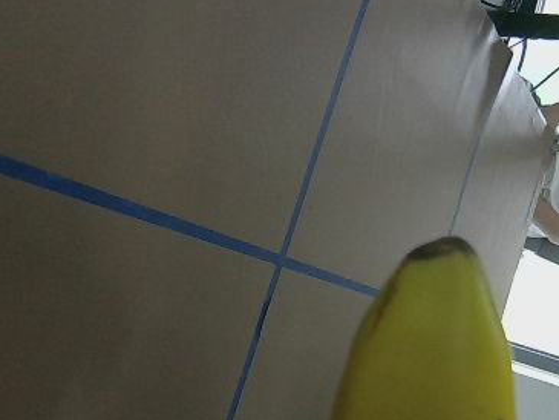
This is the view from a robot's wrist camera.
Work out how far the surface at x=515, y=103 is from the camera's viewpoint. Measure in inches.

43.7 in.

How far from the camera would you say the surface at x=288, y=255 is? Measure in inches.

26.5 in.

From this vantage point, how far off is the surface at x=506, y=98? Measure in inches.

41.9 in.

